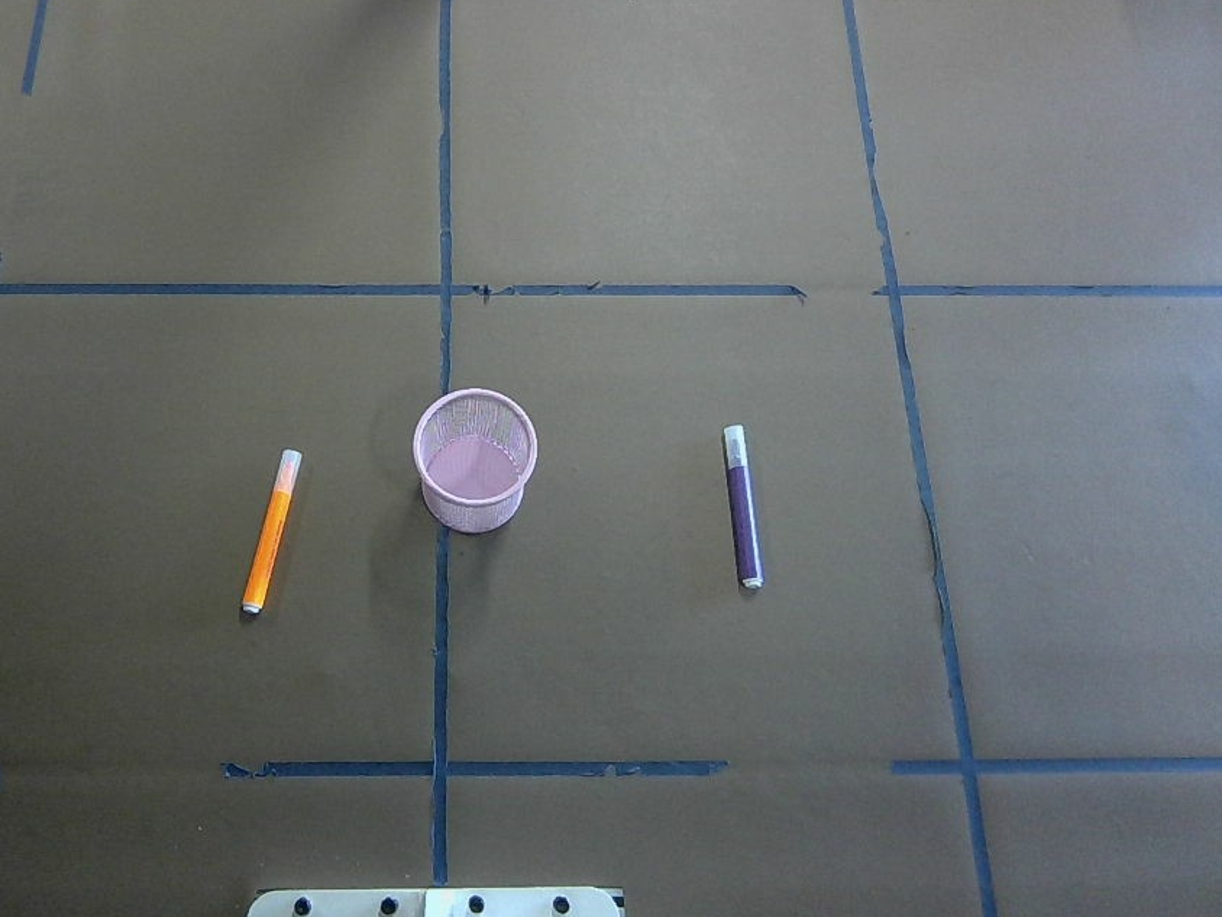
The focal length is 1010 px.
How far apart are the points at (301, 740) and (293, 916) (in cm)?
11.9
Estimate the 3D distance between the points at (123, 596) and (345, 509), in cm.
18.5
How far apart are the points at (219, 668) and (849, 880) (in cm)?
49.2
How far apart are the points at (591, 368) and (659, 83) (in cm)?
31.1
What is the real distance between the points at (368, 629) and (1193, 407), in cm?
72.0
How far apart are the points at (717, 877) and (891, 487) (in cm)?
33.8
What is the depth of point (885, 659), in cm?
78.9
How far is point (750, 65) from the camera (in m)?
0.99
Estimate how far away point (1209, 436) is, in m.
0.86
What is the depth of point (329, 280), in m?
0.90
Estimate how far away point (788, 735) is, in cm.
76.9
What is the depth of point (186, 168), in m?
0.94
